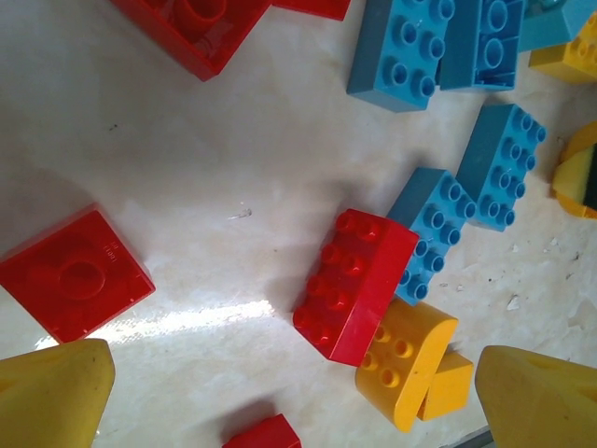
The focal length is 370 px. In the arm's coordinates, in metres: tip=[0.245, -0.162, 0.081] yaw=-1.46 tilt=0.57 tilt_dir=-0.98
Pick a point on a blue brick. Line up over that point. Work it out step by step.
Blue brick: at (401, 47)
Where the gripper would land: (213, 279)
Gap right in the image: about 0.074 m
Gap up in the image: about 0.094 m
Image right, in the arm's axes = (cos(yaw), sin(yaw)) = (cos(-1.46), sin(-1.46)) = (0.111, -0.994)
Image up, in the arm's axes = (-sin(yaw), cos(yaw)) = (0.994, 0.111)
Move = gap right * image right + gap up * image up = 0.074 * (0.111, -0.994) + 0.094 * (0.994, 0.111) = (0.102, -0.063) m
Target = tip + move = (0.245, -0.162) + (0.102, -0.063) = (0.347, -0.225) m
Length of the move = sqrt(0.102^2 + (-0.063)^2) = 0.120 m
Lined up before the move (within 0.02 m)? 0.120 >= 0.02, so no
